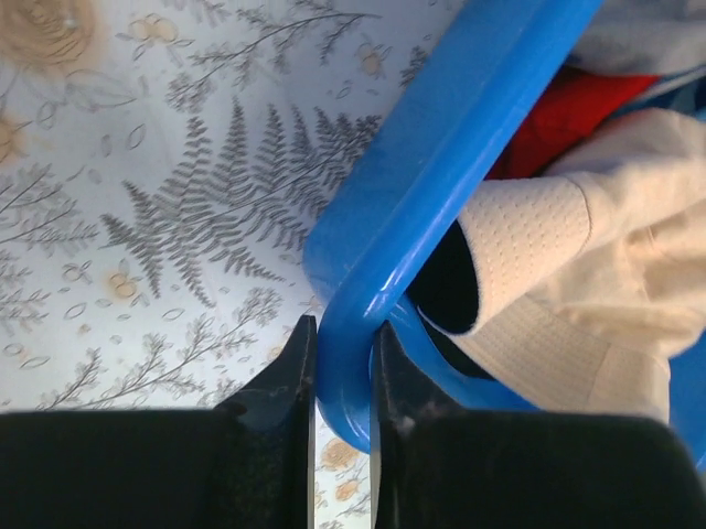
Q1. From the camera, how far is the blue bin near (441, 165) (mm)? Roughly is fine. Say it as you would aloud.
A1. One hundred twenty-three millimetres

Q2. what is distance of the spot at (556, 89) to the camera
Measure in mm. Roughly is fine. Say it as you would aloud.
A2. Two hundred sixteen millimetres

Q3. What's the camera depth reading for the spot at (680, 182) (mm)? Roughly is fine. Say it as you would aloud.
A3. One hundred ninety-five millimetres

